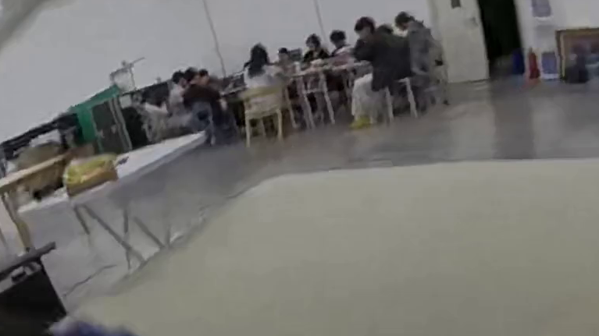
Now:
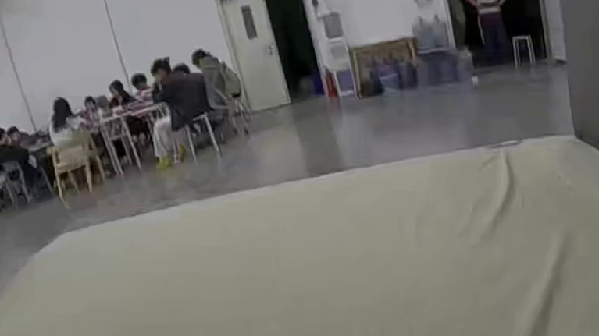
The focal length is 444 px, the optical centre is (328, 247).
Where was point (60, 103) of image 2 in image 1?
[258, 50]
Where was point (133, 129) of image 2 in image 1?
[331, 84]
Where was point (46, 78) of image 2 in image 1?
[241, 25]
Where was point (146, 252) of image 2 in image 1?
[389, 210]
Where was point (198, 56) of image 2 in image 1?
[402, 19]
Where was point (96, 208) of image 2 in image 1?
[283, 159]
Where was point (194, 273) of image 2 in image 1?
[462, 244]
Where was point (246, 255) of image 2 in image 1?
[522, 234]
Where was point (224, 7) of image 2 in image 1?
out of view
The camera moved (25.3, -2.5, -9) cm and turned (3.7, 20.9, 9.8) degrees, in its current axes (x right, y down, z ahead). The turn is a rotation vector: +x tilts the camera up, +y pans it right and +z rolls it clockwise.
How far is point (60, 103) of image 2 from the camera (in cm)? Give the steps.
In image 1: (258, 50)
Lens distortion: too large to triangulate
Estimated depth ≈ 467.3 cm
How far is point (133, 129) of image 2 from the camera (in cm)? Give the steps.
In image 1: (331, 84)
Lens distortion: too large to triangulate
Estimated depth ≈ 542.1 cm
